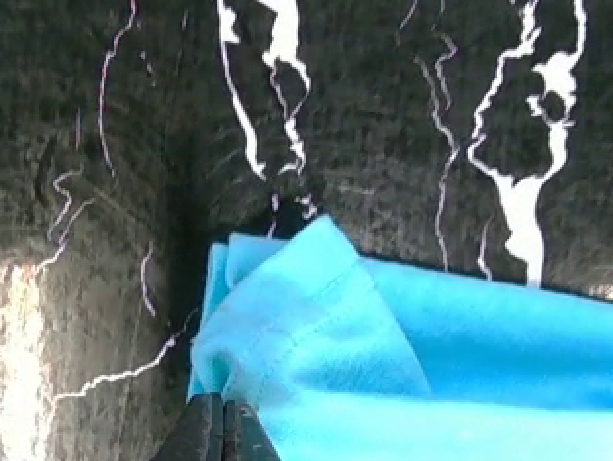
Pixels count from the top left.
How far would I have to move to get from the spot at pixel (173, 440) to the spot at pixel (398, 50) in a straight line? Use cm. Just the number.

10.6

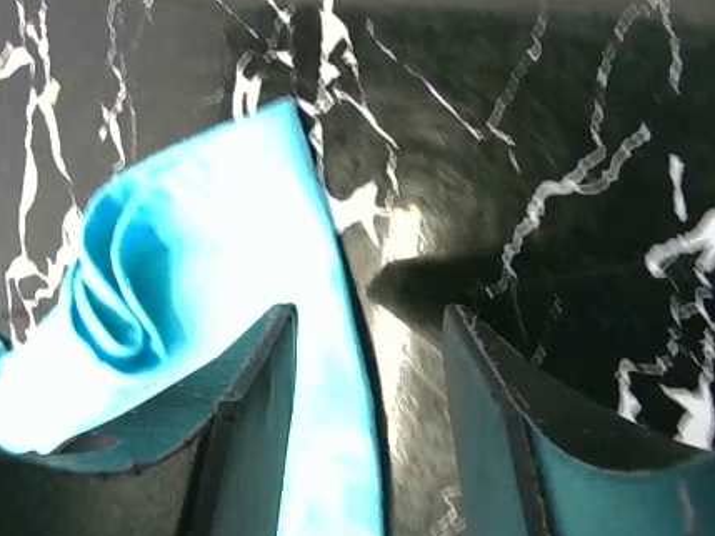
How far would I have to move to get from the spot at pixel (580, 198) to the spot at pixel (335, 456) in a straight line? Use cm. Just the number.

9.4

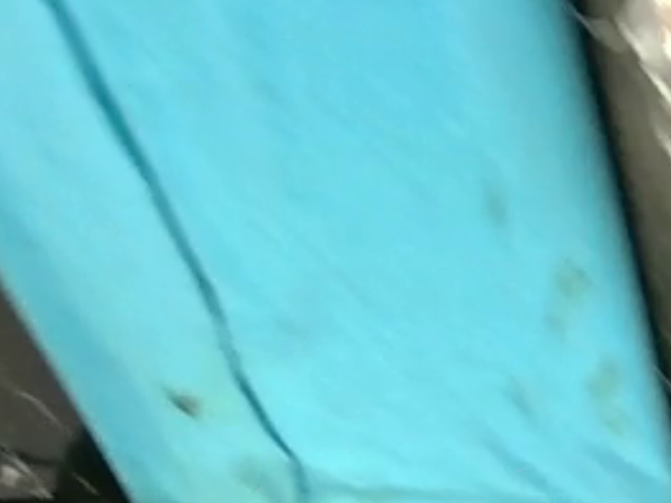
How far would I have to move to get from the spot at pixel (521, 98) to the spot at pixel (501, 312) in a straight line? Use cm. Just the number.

5.4

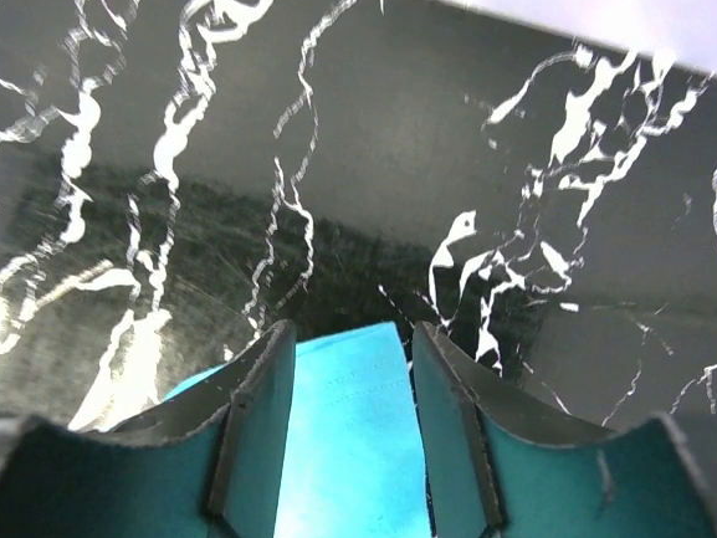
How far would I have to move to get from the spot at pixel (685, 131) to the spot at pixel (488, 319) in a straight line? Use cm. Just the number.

9.3

